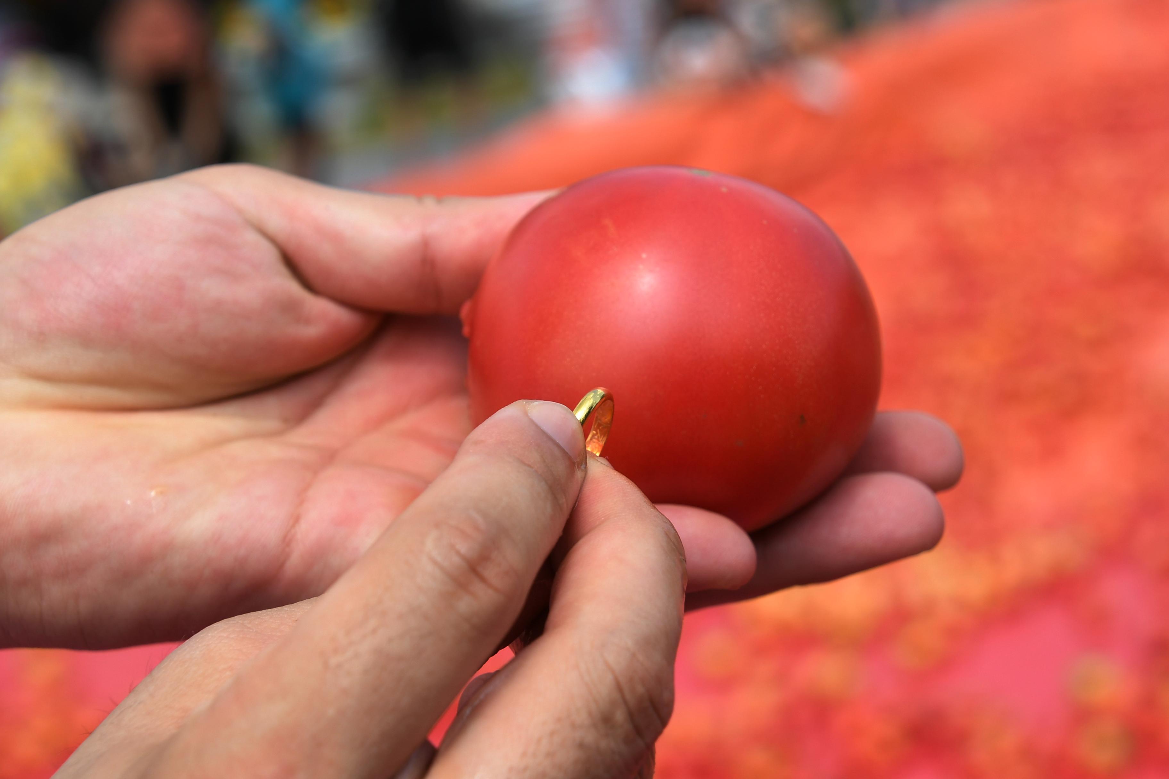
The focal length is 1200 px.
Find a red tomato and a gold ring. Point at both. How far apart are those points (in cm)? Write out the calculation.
Red tomato: pixel (687, 335), depth: about 22.6 cm
Gold ring: pixel (599, 415), depth: about 22.2 cm
Gap in the image plane: about 2.2 cm
Depth gap = 22.6 - 22.2 = 0.4 cm
Straight-line distance = sqrt(gap in the image plane^2 + depth gap^2) = sqrt(2.2^2 + 0.4^2) = 2.2 cm
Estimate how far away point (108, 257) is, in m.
0.274
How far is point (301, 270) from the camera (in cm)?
29.0
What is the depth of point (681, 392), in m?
0.226
